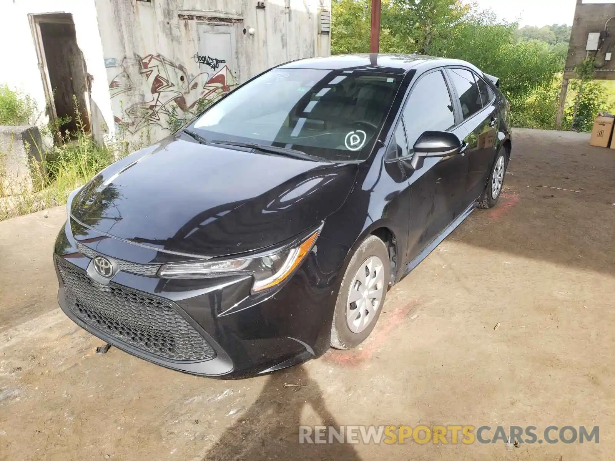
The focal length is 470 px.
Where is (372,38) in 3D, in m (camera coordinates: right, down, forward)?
(1.20, -3.56, 8.73)

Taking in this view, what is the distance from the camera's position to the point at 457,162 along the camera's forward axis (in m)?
3.72

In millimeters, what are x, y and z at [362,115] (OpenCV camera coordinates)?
(364, -758, 3123)

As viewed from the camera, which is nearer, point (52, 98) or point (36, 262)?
point (36, 262)

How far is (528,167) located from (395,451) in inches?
241

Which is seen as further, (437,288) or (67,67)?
(67,67)

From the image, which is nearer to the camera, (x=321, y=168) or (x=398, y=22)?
(x=321, y=168)

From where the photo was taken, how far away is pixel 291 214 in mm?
2371

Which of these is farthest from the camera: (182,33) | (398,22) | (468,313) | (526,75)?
(398,22)

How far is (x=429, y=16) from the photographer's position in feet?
62.9

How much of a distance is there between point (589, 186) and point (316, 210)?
5338 mm

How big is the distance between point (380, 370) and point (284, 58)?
951 cm

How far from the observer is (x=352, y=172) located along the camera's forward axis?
272 centimetres

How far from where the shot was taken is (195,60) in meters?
8.88

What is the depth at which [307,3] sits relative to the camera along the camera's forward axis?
36.6 ft

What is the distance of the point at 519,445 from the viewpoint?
7.43ft

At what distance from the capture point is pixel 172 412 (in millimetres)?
2457

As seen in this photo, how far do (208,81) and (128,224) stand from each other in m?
7.51

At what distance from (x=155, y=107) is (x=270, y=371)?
705 centimetres

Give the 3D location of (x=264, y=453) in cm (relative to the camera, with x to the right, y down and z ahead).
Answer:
(-20, 105, 222)

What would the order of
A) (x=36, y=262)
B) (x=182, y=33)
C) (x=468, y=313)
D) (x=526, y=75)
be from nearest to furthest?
(x=468, y=313)
(x=36, y=262)
(x=182, y=33)
(x=526, y=75)

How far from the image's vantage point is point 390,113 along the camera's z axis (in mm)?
3076

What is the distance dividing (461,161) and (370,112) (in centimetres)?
109
